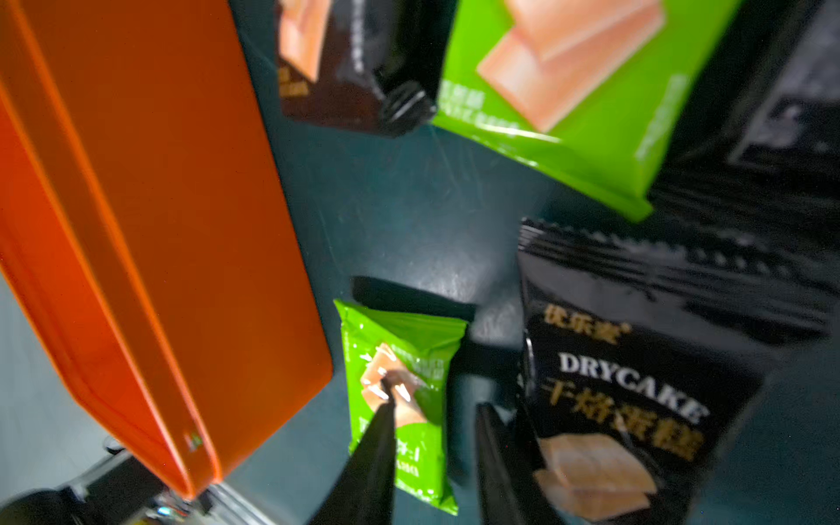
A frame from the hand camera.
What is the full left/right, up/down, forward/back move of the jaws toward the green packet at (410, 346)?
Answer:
Left 0.5 cm; up 2.3 cm; forward 0.9 cm
